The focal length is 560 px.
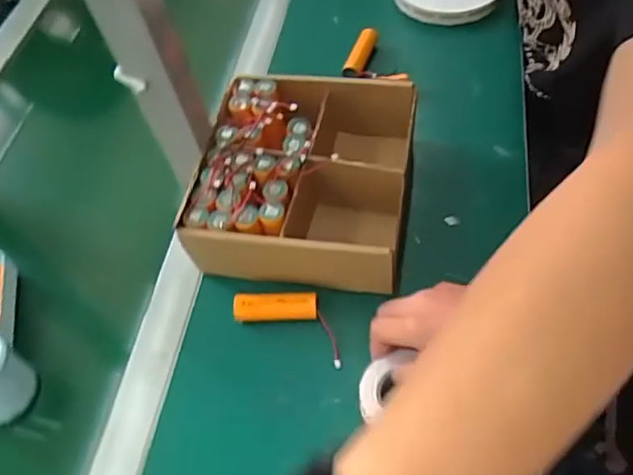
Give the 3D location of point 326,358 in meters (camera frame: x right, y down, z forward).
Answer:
(0.009, 0.101, 0.467)

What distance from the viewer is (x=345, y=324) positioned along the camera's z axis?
1.571ft

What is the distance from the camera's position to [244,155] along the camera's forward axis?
49.8 cm

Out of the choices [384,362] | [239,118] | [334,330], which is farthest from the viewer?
[239,118]

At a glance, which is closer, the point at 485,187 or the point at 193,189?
the point at 193,189

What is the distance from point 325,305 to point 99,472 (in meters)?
0.218

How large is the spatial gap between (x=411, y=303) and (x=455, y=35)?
0.416m

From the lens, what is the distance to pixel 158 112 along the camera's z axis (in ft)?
1.521

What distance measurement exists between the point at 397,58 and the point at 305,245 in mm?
330

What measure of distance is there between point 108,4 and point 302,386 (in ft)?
1.054

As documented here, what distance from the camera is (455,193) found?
546mm

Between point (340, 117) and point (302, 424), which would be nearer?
point (302, 424)

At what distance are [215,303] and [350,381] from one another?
0.448 feet

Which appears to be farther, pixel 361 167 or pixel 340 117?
pixel 340 117

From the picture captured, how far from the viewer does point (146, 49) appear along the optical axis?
41.7cm

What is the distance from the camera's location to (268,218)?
460mm

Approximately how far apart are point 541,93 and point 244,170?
0.343 metres

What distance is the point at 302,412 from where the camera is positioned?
1.481 ft

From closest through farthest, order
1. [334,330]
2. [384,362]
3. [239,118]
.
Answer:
[384,362] → [334,330] → [239,118]

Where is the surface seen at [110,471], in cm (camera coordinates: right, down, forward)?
(-15.7, 17.9, 43.3)

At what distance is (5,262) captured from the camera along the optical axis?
1.713ft

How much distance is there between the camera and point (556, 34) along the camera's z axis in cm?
54.6

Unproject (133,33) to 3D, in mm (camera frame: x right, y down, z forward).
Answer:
(-132, -147, 406)
